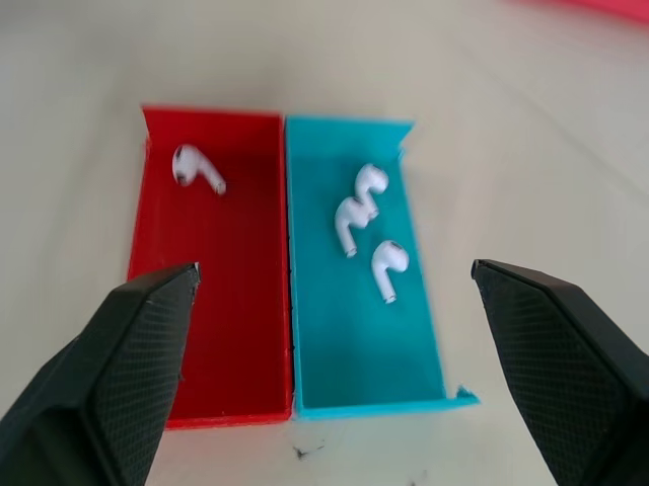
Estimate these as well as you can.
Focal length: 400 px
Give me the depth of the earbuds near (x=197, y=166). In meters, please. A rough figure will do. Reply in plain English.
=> Measured from the camera, the earbuds near (x=197, y=166) is 0.23 meters away.
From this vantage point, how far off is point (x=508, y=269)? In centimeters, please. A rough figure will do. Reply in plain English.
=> The depth of point (x=508, y=269) is 9 centimeters.
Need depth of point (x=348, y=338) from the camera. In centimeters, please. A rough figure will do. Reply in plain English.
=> Point (x=348, y=338) appears at a camera distance of 20 centimeters.
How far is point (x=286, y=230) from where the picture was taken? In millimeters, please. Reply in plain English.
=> The distance from the camera to point (x=286, y=230) is 205 millimeters.
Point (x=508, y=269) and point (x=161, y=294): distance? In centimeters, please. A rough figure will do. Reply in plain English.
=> The actual distance between point (x=508, y=269) and point (x=161, y=294) is close to 7 centimeters.
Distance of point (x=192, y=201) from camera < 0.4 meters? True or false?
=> true
